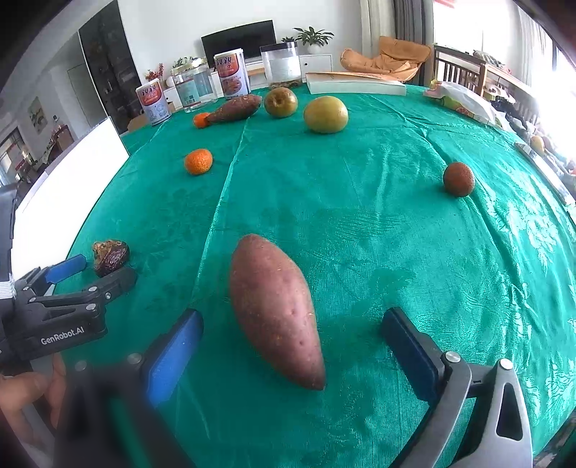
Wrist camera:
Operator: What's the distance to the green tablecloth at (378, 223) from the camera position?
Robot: 6.1 inches
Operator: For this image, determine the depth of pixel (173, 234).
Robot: 6.9 inches
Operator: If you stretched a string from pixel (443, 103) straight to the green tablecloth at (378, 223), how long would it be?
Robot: 16.0 inches
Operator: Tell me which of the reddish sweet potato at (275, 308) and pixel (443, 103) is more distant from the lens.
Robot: Pixel (443, 103)
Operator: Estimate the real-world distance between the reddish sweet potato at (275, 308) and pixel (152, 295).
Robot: 4.3 inches
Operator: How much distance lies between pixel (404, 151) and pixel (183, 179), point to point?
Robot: 10.0 inches
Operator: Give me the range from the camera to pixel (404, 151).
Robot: 8.2 inches
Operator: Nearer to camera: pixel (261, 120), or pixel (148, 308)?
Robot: Pixel (148, 308)
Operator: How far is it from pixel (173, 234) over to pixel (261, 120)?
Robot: 9.0 inches
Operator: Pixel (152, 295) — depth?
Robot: 5.6 inches
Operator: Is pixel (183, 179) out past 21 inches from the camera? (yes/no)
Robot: No
